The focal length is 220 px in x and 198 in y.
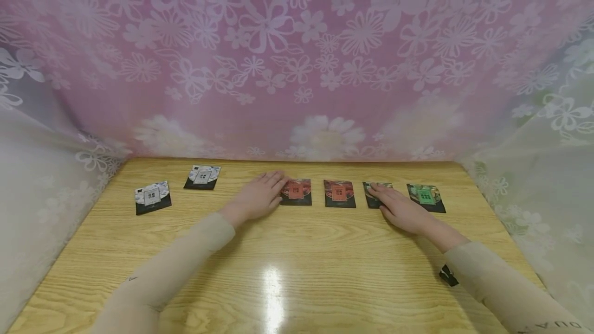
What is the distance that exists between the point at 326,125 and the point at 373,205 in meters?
0.255

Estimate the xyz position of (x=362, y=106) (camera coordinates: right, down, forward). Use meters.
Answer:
(0.149, -0.141, 0.464)

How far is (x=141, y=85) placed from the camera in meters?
0.411

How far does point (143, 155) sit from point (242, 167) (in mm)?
288

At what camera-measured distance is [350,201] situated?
0.567 meters

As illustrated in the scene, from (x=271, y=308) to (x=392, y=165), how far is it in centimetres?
51.2

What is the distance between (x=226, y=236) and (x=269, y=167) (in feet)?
0.944

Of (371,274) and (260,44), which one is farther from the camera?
(371,274)

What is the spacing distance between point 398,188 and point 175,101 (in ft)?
1.915

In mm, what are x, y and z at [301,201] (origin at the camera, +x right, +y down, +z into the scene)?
(26, 96, 561)

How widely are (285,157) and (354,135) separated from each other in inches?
7.59

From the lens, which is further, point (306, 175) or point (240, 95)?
point (306, 175)

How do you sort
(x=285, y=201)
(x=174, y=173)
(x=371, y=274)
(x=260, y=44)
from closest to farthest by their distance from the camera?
(x=260, y=44), (x=371, y=274), (x=285, y=201), (x=174, y=173)

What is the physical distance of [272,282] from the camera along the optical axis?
436mm

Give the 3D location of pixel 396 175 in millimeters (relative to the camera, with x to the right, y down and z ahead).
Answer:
(299, 25, 633)

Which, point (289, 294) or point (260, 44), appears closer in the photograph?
point (260, 44)

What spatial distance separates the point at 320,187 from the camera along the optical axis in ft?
1.939

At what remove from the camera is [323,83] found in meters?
0.414

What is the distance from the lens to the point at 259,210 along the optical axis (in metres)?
0.491

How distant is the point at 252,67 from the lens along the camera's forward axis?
37.6 centimetres

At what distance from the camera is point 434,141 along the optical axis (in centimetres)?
54.6

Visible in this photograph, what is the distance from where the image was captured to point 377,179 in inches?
24.29

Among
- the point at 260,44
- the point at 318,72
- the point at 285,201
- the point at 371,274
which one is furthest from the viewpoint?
the point at 285,201
